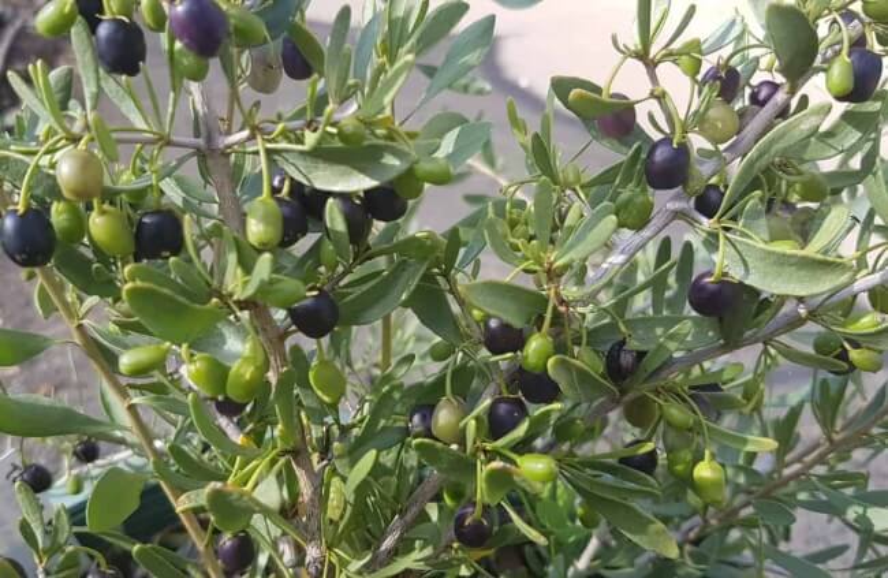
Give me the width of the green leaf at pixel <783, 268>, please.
0.4 inches
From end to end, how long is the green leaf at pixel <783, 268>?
1.2 inches
